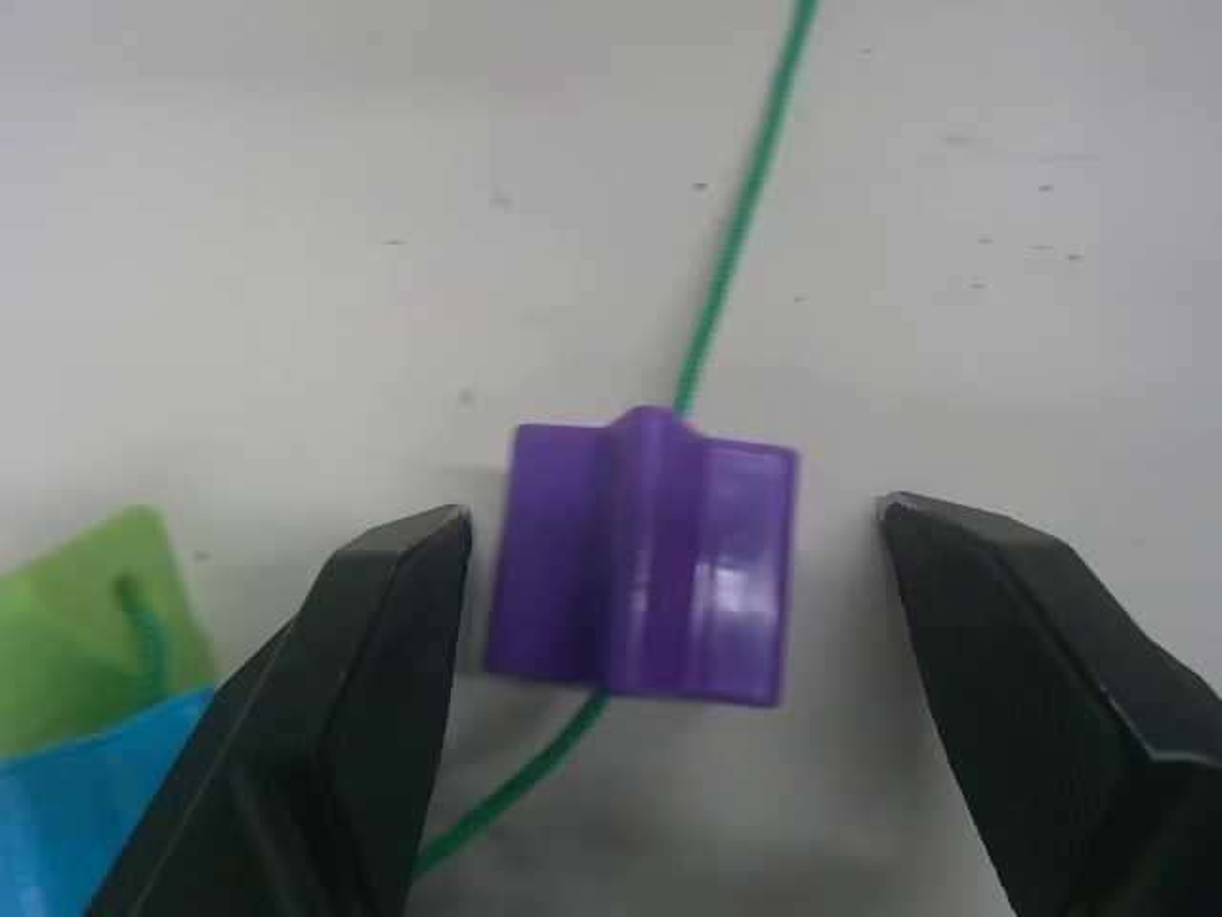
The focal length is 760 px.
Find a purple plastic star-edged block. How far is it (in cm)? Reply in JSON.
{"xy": [642, 577], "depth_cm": 7.5}
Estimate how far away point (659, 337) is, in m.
0.110
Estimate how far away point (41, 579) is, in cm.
8.8
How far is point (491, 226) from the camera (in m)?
0.118
